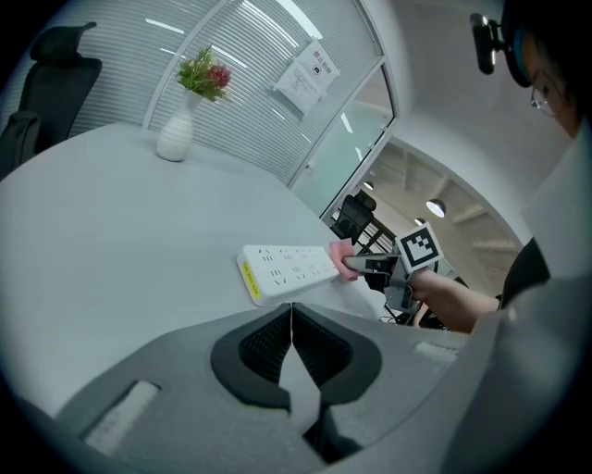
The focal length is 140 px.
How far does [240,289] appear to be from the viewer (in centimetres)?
16.7

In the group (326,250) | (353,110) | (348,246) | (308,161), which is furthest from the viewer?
(353,110)

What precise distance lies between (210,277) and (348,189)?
2081 millimetres

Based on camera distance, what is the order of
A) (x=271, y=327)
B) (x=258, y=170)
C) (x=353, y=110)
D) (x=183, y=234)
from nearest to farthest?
(x=271, y=327)
(x=183, y=234)
(x=258, y=170)
(x=353, y=110)

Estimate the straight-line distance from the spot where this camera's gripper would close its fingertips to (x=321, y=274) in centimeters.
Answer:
14.3

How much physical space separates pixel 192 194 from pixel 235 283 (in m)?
0.223

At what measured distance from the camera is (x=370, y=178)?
4.605 m

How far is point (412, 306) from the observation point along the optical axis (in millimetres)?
204

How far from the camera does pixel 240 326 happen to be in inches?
2.52

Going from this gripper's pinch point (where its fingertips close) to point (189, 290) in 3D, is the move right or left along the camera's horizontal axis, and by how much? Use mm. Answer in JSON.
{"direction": "left", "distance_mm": 122}

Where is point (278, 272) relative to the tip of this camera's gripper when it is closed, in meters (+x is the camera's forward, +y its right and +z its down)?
(0.079, -0.029, 0.000)

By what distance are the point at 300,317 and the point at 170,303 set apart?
0.127m

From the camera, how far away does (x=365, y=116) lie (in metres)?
1.518

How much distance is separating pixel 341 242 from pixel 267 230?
0.581 ft

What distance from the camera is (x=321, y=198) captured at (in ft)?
6.787

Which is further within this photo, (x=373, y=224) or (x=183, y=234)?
(x=373, y=224)

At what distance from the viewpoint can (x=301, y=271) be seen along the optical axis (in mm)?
218

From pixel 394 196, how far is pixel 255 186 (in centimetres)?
535.3

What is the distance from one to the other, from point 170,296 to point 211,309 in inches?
1.76

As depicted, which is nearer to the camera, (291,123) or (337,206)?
(291,123)

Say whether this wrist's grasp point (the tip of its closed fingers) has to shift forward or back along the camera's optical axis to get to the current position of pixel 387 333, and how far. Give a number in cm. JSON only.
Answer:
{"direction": "back", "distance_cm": 5.6}

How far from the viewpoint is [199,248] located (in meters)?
0.174

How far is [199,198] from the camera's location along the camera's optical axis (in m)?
0.260

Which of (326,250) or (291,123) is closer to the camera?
(326,250)

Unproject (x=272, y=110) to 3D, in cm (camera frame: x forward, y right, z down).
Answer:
(71.8, -14.1, -79.2)

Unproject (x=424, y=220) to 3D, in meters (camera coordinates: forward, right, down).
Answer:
(3.841, 4.536, -0.461)

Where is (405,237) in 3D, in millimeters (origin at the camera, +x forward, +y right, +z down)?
(202, 190, 6)
